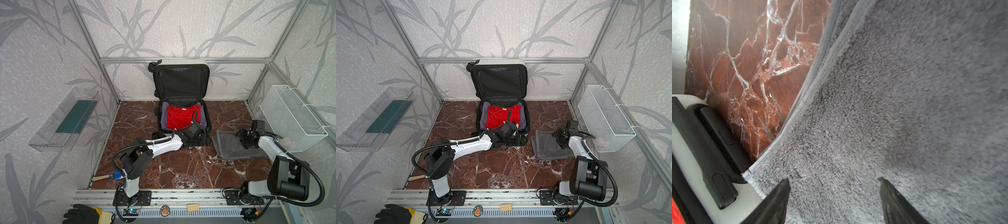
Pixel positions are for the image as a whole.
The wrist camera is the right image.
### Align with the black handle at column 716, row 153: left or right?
left

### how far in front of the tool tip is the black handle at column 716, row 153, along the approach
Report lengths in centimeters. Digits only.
10.4

